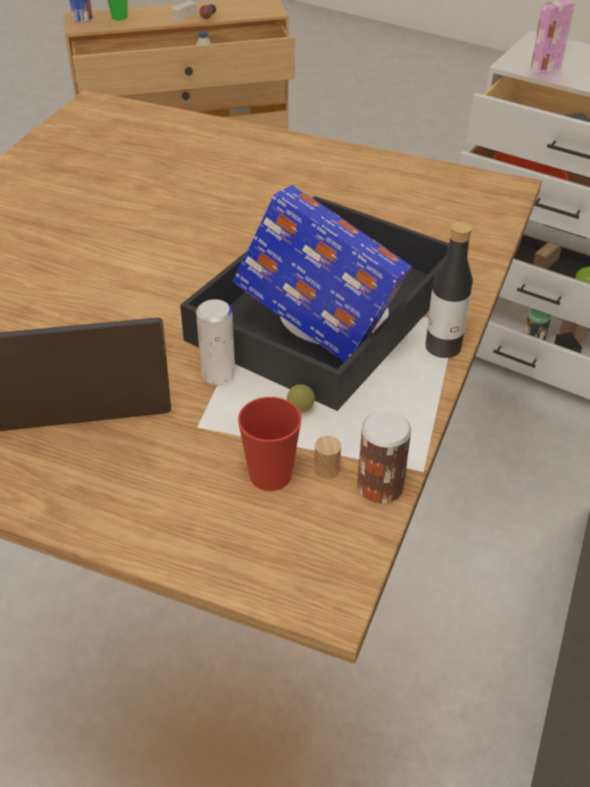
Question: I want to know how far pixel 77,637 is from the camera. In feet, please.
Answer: Looks like 7.1 ft.

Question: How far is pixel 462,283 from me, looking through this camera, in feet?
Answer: Roughly 4.6 ft.

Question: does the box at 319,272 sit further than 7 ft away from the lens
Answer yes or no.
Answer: No.

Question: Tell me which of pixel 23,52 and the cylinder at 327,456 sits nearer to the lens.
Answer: Going with the cylinder at 327,456.

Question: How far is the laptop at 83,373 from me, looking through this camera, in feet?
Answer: I'd say 4.3 ft.

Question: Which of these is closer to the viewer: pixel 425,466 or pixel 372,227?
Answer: Pixel 425,466, I think.

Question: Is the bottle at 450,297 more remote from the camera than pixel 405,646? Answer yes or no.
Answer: No.

